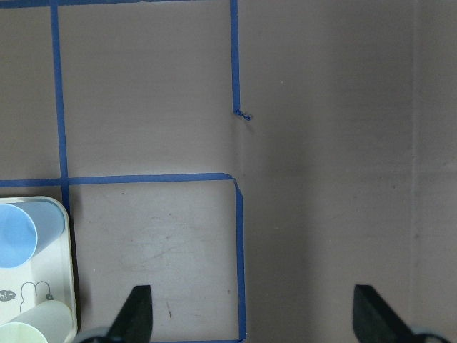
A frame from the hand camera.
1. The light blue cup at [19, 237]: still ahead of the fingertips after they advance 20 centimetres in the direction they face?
Yes
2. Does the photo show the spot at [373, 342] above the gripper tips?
No
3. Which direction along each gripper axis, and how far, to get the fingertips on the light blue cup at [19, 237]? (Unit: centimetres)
left: 29.3, down: 5.9 and forward: 26.8
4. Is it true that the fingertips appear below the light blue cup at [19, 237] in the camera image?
Yes
